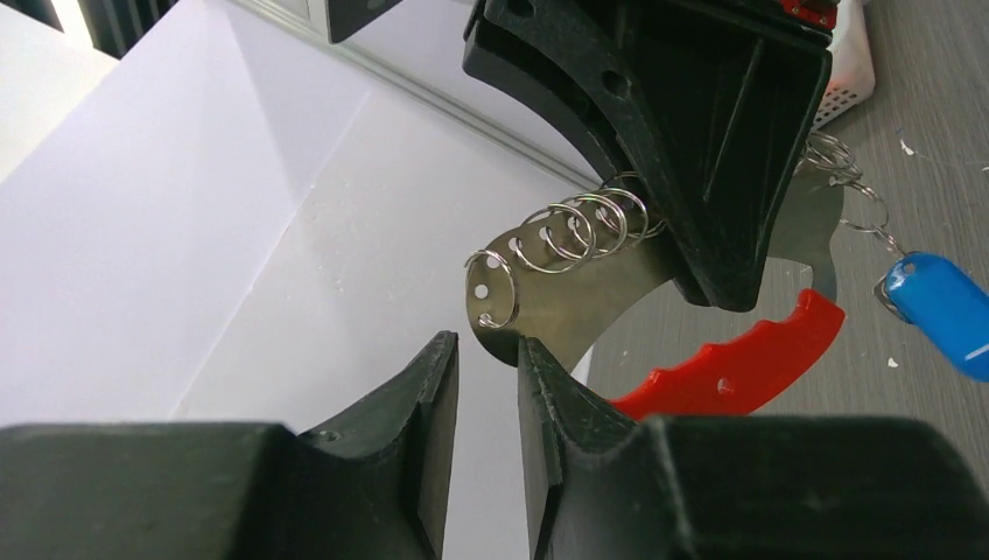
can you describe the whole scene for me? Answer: a pair of dark gripper jaws points toward a metal plate with a row of wire rings looped through its holes, partly hidden by a black part. a red piece with a wavy edge and a blue tag on a chain are nearby. large white panels fill the left side, and a grey surface shows on the right.
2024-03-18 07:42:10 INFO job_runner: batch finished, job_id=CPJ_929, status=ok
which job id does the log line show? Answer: the job id in the log line is CPJ_929.
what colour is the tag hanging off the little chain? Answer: bright blue
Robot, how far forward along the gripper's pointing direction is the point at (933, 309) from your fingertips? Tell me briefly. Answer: Approximately 2.1 cm.
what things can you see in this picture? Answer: there's a dark gripper, a black bracket-like part, a metal plate with rings through its holes, a red piece with a wavy edge, a blue tag, a white panel and a grey surface.
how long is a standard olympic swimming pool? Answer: an olympic swimming pool is 50 metres long.
